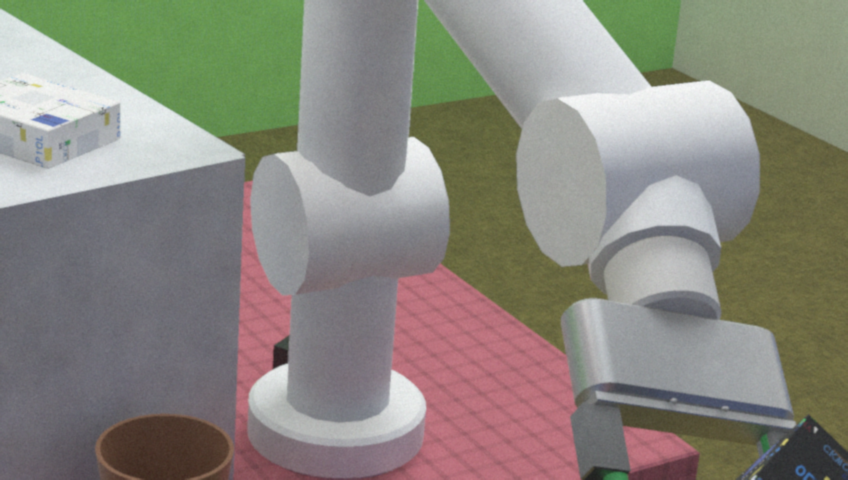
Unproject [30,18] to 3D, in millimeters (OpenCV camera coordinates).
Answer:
(-819, -461, 3915)

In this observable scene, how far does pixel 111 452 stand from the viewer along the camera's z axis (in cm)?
126.2

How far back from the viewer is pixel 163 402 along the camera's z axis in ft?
4.29

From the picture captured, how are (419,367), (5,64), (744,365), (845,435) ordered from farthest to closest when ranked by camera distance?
(845,435) > (419,367) > (5,64) > (744,365)

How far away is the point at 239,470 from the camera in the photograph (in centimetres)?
140.3

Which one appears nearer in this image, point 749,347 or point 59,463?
point 749,347

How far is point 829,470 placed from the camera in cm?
94.7

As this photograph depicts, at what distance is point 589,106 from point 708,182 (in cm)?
8.7

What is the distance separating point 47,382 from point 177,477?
118mm

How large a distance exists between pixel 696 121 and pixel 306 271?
0.32 metres

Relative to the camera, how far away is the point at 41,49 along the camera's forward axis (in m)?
1.45

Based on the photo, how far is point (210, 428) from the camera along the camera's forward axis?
1275 mm

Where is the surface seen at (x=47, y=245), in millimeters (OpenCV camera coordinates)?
(-240, 4, 1199)

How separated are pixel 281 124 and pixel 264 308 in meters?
2.74

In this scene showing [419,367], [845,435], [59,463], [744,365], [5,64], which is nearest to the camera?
[744,365]

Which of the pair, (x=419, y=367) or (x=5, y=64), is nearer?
(x=5, y=64)

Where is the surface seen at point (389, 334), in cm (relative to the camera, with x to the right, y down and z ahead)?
(-2.6, 7.1, 140.5)

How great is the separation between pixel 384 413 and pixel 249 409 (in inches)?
4.06

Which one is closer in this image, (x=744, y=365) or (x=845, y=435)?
(x=744, y=365)

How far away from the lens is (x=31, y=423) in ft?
4.08

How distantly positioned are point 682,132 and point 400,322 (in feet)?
1.84

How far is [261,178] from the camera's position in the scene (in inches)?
54.13

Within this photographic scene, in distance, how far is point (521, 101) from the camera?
3.858 ft
